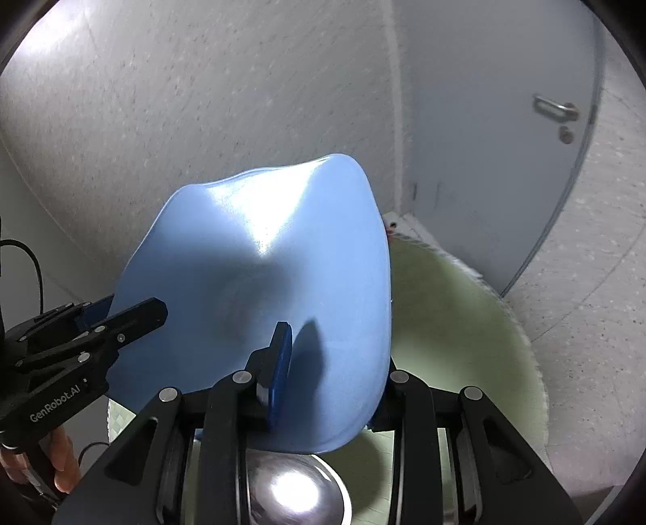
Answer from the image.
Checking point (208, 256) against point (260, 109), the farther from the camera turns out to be point (260, 109).
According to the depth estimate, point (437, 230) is 1.32 meters from the camera.
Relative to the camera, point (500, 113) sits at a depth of 0.58 meters.
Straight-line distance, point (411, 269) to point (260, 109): 0.98 meters.
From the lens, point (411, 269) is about 0.28 meters away.
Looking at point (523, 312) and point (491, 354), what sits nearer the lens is point (491, 354).
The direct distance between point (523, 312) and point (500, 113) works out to 0.77 meters.
